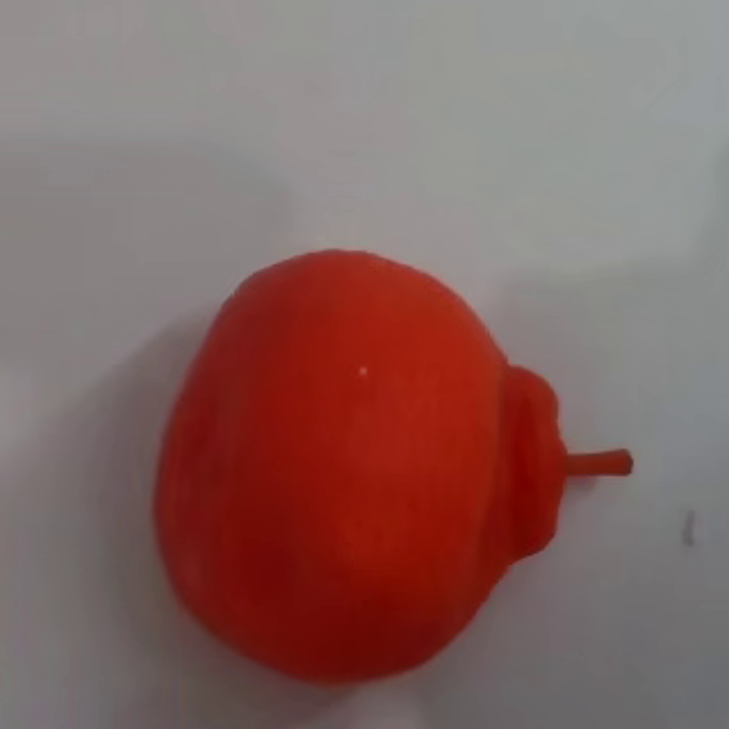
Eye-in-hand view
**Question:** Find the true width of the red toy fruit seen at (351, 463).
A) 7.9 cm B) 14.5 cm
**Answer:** A

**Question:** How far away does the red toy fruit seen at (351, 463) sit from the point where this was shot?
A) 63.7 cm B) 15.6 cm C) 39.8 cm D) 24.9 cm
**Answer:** D

